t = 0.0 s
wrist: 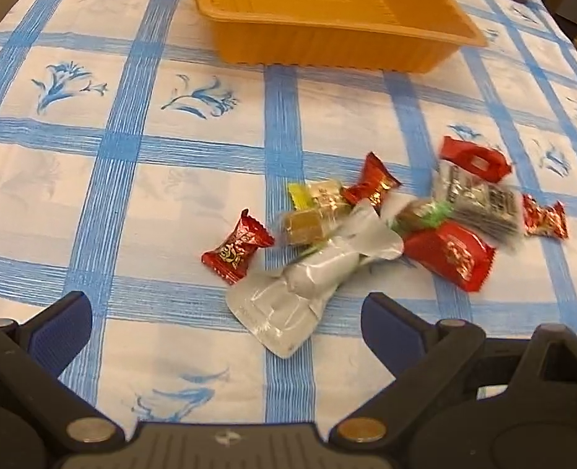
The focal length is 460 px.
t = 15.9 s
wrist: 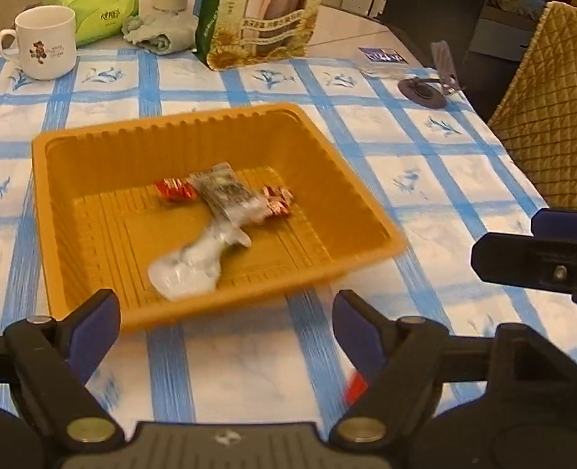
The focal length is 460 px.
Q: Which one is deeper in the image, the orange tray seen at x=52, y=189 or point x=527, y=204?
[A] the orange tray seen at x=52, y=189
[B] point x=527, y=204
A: B
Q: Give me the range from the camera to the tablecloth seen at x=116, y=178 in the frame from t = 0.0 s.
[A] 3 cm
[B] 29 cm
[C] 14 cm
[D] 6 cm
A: B
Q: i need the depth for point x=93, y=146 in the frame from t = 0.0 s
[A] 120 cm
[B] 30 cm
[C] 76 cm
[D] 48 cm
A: B
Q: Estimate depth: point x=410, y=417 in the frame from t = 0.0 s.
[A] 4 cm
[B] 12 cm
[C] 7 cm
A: C
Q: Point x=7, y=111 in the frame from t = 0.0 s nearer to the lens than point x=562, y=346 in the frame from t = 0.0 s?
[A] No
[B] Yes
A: A
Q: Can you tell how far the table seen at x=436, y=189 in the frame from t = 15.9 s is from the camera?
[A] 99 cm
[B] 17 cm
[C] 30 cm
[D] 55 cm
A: D
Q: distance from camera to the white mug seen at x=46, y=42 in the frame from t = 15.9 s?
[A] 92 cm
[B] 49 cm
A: B
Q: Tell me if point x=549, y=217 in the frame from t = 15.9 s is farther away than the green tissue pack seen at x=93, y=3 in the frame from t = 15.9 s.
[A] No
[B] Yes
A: A
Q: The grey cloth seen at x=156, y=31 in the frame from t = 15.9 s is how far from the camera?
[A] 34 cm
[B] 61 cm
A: B
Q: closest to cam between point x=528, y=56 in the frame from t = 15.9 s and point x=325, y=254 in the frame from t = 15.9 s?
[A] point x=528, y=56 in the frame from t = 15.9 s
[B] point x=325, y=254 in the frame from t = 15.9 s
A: B
